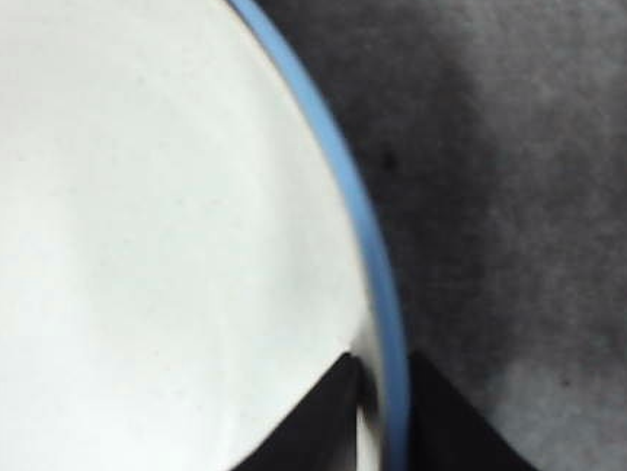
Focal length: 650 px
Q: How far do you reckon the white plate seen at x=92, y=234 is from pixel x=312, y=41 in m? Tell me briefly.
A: About 0.07 m, straight-line.
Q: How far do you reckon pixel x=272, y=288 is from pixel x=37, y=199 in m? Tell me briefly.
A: About 0.07 m, straight-line.
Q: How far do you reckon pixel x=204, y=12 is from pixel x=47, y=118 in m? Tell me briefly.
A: About 0.06 m, straight-line.
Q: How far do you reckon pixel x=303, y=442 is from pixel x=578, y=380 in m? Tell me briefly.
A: About 0.06 m, straight-line.
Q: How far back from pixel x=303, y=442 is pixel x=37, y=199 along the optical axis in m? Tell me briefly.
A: It's 0.08 m deeper.
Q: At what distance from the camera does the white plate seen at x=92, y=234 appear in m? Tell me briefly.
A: The white plate seen at x=92, y=234 sits about 0.16 m away.
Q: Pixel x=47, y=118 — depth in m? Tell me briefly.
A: I'd estimate 0.16 m.
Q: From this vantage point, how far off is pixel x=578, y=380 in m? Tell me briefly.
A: It's about 0.12 m away.
